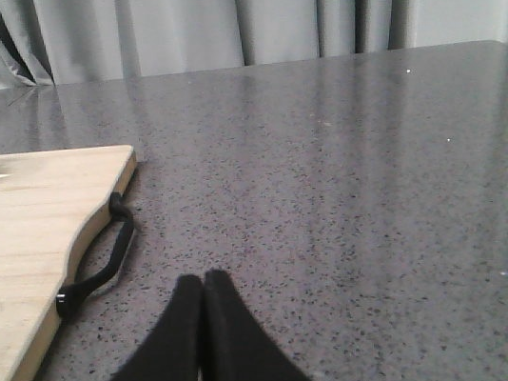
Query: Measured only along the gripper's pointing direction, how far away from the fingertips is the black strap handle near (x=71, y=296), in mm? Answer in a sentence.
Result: The black strap handle near (x=71, y=296) lies ahead of the gripper tips, along the gripper axis, by 94 millimeters.
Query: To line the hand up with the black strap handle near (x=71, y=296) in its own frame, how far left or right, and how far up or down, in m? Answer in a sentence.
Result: The alignment correction needed for the black strap handle near (x=71, y=296) in the gripper frame is 0.065 meters left and 0.062 meters down.
